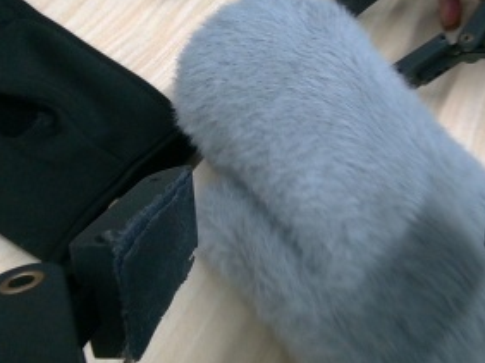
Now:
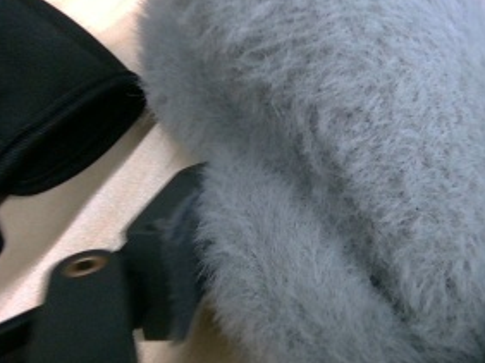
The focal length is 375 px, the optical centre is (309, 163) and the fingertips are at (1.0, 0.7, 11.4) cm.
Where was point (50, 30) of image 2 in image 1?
[144, 96]
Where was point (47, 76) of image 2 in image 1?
[145, 126]
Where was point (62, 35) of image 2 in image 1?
[151, 99]
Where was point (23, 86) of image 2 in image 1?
[131, 132]
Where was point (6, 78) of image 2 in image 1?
[121, 126]
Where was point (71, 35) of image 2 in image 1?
[156, 99]
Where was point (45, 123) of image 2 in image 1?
[147, 153]
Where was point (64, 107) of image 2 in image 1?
[157, 144]
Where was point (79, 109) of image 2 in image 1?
[164, 146]
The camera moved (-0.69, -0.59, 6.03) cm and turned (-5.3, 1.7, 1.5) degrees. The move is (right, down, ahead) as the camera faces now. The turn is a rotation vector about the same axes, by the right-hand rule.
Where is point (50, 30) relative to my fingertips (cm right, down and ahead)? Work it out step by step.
Match in image 1: (144, 96)
Lens distortion: small
Corrected for the turn = (144, 96) rotated by (5.3, -1.7, -1.5) degrees = (125, 63)
Disparity in x = 125 − 50 = 75 px
Pixels from centre = 125 − 309 = -184 px
Depth = (focal length × move right − pixels from centre × move ahead) ÷ disparity = (375 × (-0.69) − (-184) × 6.03) ÷ 75 = (-258.75 − (-1109.52)) ÷ 75 = 850.77 ÷ 75 = 11.3 cm
Right of the camera = (x − centre x) × depth ÷ focal length = (50 − 309) × 11.3 ÷ 375 = -7.8 cm
Down from the camera = (y − centre y) × depth ÷ focal length = (30 − 163) × 11.3 ÷ 375 = -4.0 cm
From the fingertips = (right, down, depth) − fingertips = (-7.8, -4.0, 11.3) − (1.0, 0.7, 11.4) = (-8.8, -4.7, -0.1) cm
Would the fingertips close on that exact spot? no
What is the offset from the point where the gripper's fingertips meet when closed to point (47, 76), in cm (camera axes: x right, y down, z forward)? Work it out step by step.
Match in image 1: (145, 126)
Lens distortion: small
Corrected for the turn = (145, 126) rotated by (5.3, -1.7, -1.5) degrees = (128, 94)
Disparity in x = 128 − 47 = 81 px
Pixels from centre = 128 − 309 = -181 px
Depth = (focal length × move right − pixels from centre × move ahead) ÷ disparity = (375 × (-0.69) − (-181) × 6.03) ÷ 81 = (-258.75 − (-1091.43)) ÷ 81 = 832.68 ÷ 81 = 10.3 cm
Right of the camera = (x − centre x) × depth ÷ focal length = (47 − 309) × 10.3 ÷ 375 = -7.2 cm
Down from the camera = (y − centre y) × depth ÷ focal length = (76 − 163) × 10.3 ÷ 375 = -2.4 cm
From the fingertips = (right, down, depth) − fingertips = (-7.2, -2.4, 10.3) − (1.0, 0.7, 11.4) = (-8.2, -3.1, -1.1) cm
Would the fingertips close on that exact spot? no
